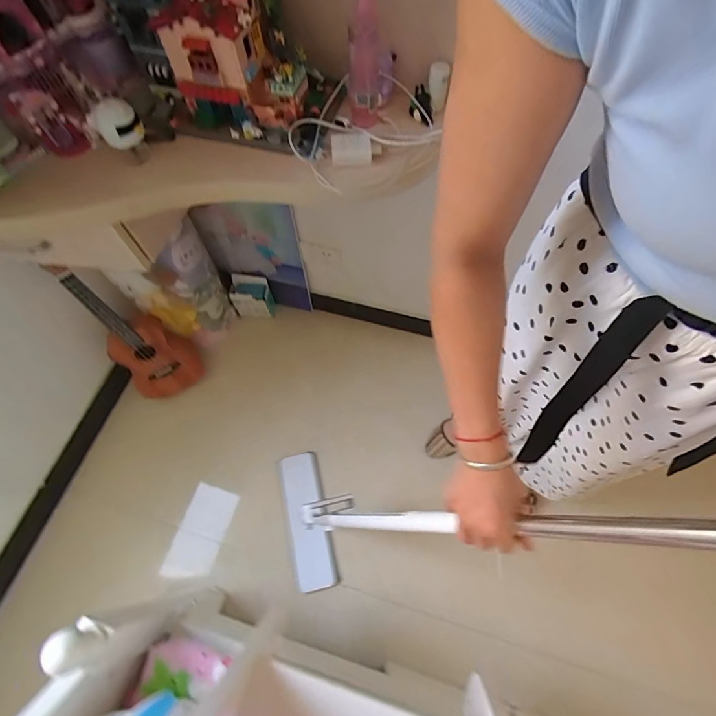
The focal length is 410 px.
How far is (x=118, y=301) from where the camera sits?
3.372ft

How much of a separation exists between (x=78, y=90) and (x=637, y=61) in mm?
785

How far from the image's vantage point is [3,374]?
98.6 centimetres

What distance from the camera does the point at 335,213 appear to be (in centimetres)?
105.2

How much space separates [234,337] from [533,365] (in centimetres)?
104.9

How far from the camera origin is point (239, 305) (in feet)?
4.518

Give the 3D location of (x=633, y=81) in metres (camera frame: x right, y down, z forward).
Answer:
(0.124, -0.124, 0.182)

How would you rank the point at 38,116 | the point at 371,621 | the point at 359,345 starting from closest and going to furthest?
the point at 38,116 < the point at 371,621 < the point at 359,345

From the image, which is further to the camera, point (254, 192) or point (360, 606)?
point (360, 606)

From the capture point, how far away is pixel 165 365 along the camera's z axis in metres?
1.189

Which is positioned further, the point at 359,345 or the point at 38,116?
the point at 359,345

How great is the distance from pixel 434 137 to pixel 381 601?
1.061 m

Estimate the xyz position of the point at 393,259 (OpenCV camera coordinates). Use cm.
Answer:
(10.5, -28.9, 118.7)

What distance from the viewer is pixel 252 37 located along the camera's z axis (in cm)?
55.9

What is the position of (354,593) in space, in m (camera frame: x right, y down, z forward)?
(-0.009, 0.603, 1.040)

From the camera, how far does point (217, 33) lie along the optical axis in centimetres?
51.7

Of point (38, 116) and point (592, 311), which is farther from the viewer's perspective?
point (38, 116)

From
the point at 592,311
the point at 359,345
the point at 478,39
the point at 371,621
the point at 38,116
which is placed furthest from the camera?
the point at 359,345

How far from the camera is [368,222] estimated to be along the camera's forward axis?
1.092m

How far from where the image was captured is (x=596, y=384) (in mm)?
413

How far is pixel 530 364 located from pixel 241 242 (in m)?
0.939

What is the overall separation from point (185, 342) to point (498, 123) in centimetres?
116.9

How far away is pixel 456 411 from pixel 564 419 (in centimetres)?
14.5
